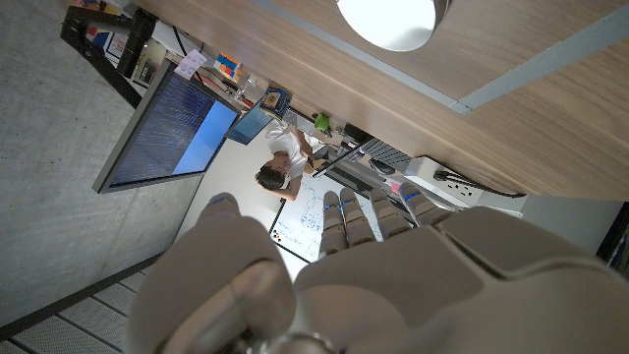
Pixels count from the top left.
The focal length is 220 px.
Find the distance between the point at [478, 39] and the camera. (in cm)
Roughly 16.4 centimetres.
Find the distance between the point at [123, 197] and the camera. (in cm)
Roughly 145.8 centimetres.
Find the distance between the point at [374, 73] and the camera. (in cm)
Roughly 27.5 centimetres.
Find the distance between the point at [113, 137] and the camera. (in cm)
Roughly 121.1 centimetres.
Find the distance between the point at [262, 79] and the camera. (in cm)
Roughly 73.7 centimetres.
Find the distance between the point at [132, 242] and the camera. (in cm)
Roughly 174.1 centimetres.
